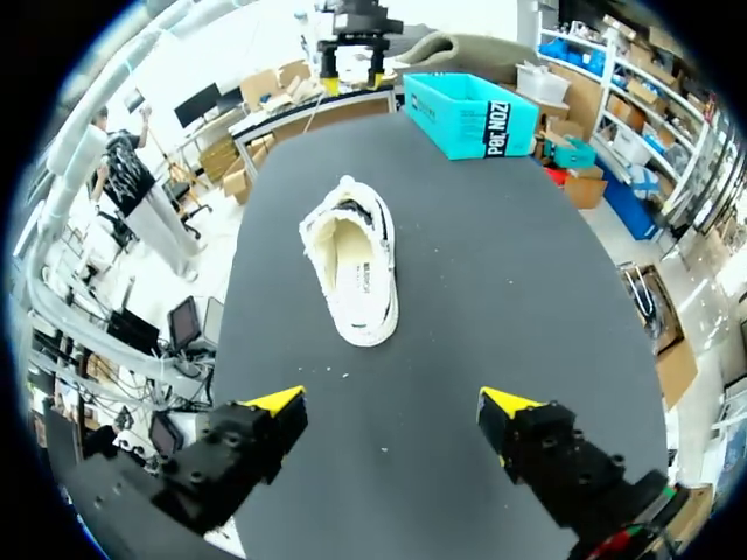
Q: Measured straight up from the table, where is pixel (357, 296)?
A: 3.1 cm.
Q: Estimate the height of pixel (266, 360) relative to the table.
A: 0.0 cm.
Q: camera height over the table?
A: 28.0 cm.
